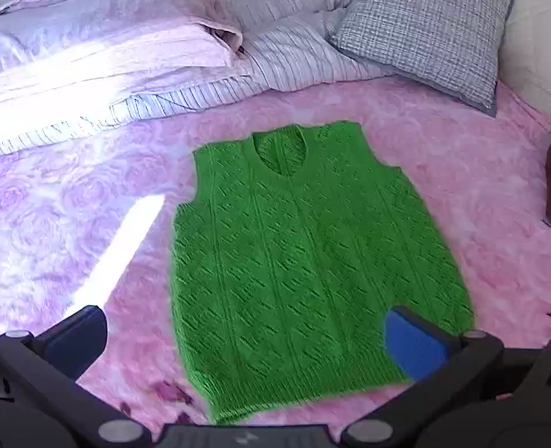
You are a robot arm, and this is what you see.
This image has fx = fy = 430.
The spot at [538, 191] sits 69.1cm from the camera.
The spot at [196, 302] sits 59.2cm from the camera.
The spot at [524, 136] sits 80.7cm from the camera.
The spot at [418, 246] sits 63.1cm from the camera.
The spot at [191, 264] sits 64.2cm from the camera.
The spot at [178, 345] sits 55.0cm from the camera.
